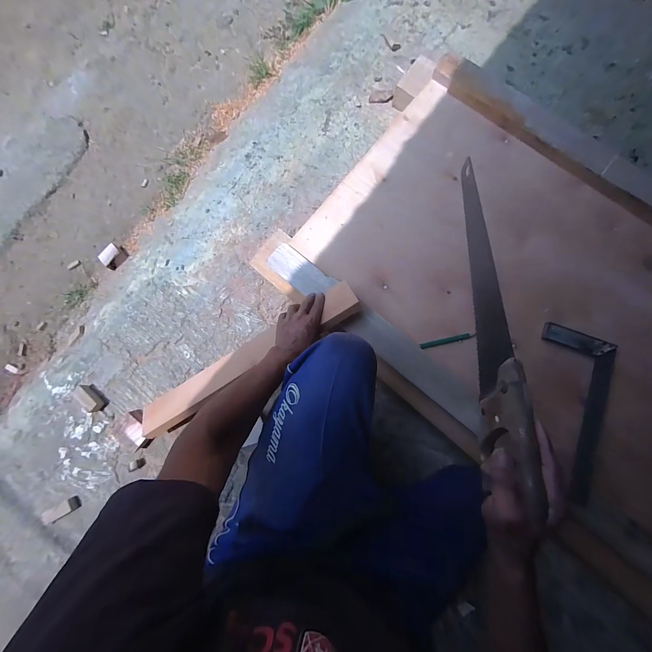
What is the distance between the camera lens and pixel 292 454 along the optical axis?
1.369ft

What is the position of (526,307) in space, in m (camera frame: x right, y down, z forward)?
(0.475, -0.045, 0.676)

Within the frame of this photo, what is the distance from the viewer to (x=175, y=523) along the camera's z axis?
23.2 cm

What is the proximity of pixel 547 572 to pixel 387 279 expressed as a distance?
0.777 meters

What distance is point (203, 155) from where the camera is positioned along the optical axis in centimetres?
92.9

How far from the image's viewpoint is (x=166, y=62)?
101.3cm

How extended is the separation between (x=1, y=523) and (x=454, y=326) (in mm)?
1225

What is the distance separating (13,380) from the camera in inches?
34.28

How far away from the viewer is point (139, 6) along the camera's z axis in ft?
3.547

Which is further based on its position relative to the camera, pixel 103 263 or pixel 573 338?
pixel 103 263

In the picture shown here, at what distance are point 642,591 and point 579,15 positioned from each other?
1454 millimetres

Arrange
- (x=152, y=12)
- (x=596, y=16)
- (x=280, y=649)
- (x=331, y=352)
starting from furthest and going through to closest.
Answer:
1. (x=152, y=12)
2. (x=596, y=16)
3. (x=331, y=352)
4. (x=280, y=649)

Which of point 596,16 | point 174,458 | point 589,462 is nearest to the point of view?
point 174,458

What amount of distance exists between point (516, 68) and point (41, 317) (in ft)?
5.358

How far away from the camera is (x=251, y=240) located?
30.87 inches

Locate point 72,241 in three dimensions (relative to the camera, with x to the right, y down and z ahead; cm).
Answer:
(-83.7, -28.1, 92.9)

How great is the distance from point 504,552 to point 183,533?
338mm

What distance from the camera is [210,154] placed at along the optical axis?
35.94 inches

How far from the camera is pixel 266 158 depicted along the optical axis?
813 millimetres

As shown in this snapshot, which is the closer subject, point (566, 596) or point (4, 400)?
point (566, 596)

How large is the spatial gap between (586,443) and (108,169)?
155.6 centimetres

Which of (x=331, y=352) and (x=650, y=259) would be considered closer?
(x=331, y=352)

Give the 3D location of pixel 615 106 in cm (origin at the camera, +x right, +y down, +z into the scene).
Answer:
(80.2, -60.7, 78.8)
